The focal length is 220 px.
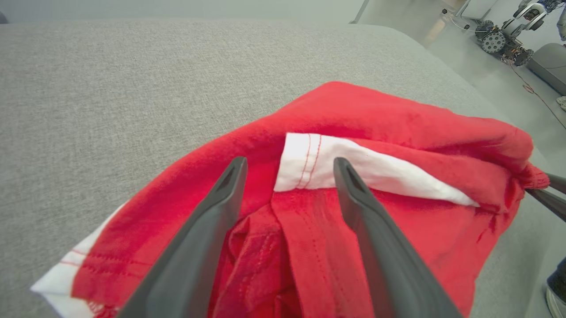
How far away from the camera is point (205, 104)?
16.6 centimetres

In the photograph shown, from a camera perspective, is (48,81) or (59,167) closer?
(59,167)

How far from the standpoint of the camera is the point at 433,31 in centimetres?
208.0

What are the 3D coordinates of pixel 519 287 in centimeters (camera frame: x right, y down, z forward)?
(23.9, 13.6, 20.1)

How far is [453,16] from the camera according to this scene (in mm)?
2540

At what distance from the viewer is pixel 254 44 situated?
0.792 ft

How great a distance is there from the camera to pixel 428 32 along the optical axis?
203.0 centimetres

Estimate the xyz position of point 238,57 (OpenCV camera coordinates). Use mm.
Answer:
(-45, -97, 216)

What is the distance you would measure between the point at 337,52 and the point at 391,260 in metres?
0.31

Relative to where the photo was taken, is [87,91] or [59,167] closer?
[59,167]

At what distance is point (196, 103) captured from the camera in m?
0.16

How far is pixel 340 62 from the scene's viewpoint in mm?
293

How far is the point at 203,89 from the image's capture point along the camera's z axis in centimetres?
17.4

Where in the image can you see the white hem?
[305, 163]

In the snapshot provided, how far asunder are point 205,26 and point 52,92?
0.16 meters

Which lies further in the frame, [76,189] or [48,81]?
[48,81]

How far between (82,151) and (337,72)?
258 mm

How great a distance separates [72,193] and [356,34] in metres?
0.42
